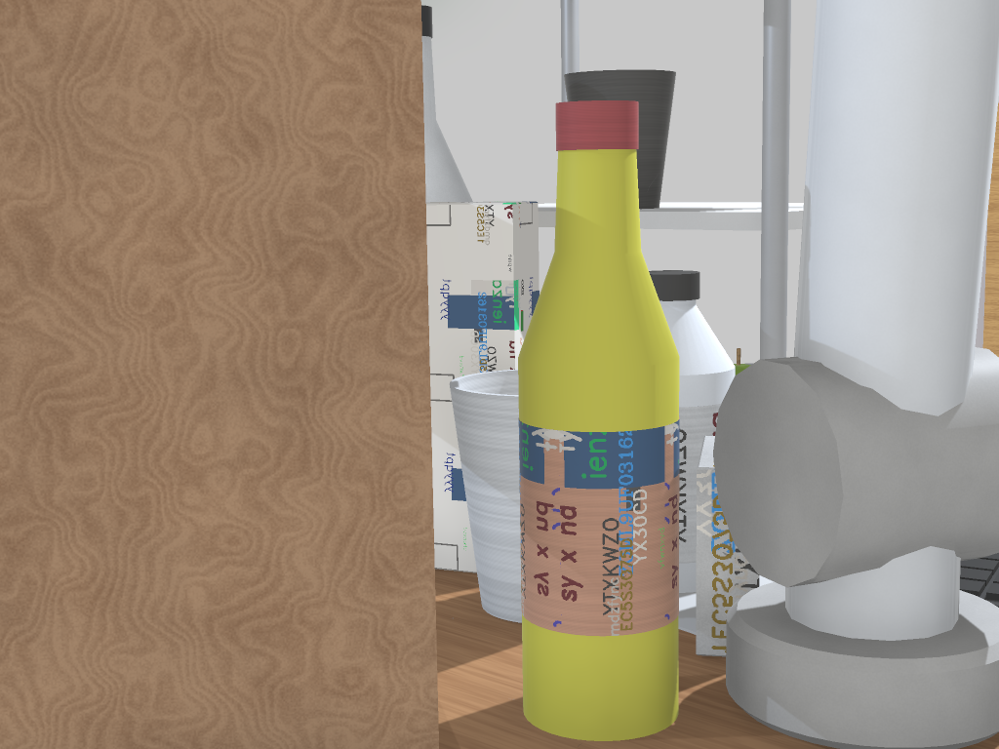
Q1. the surface at (993, 645) vs the surface at (514, 343), which is further away
A1. The surface at (514, 343).

Q2. Distance between the surface at (993, 645) and the surface at (514, 343) please
A2. 281 mm.

Q3. Calculate the distance from the bottle at pixel (599, 454) to the surface at (90, 291).
A3. 182 mm.

Q4. What's the z-distance of the bottle at pixel (599, 454) from the camera?
A4. 484 mm.

Q5. If I drew a straight line from the surface at (893, 434) to the surface at (307, 499), how long would it be?
A5. 202 mm.

Q6. How far is the surface at (90, 291) from where the picture was taken?
A6. 417 mm.

Q7. Give the depth of the surface at (307, 499) relative to the camera.
A7. 440 mm.

